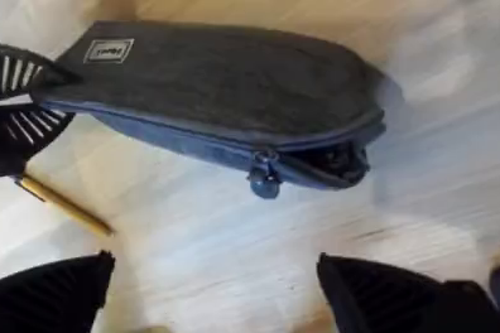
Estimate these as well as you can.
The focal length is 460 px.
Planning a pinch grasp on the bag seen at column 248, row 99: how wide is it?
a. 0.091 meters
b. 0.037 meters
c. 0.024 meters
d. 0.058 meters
a.
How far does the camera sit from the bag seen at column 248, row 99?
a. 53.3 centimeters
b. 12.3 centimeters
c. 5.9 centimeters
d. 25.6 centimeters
d.
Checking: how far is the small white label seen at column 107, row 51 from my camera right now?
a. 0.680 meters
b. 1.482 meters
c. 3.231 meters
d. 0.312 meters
d.
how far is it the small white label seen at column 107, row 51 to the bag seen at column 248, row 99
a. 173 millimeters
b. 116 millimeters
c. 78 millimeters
b.
